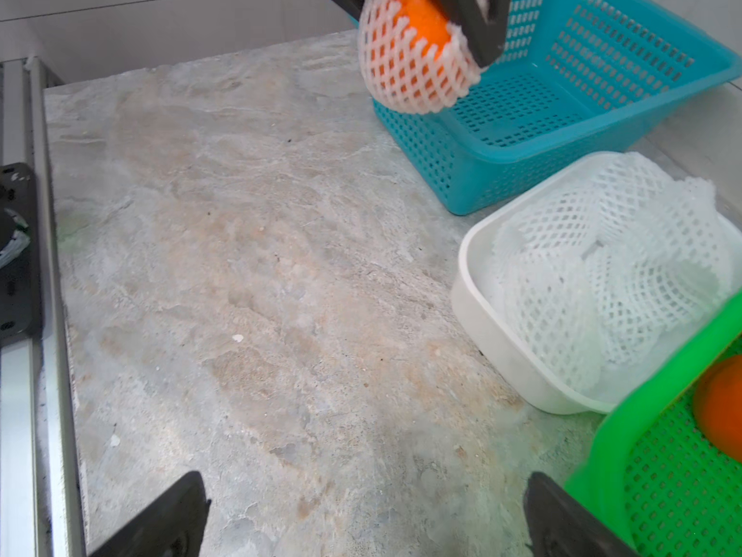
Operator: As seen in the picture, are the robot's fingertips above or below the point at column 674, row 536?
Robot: above
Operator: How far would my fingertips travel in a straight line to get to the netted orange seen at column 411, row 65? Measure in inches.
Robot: 7.3
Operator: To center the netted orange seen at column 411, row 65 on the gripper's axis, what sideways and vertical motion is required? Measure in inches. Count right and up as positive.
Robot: 1.0, 4.5
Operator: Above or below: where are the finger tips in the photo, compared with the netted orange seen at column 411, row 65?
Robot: below
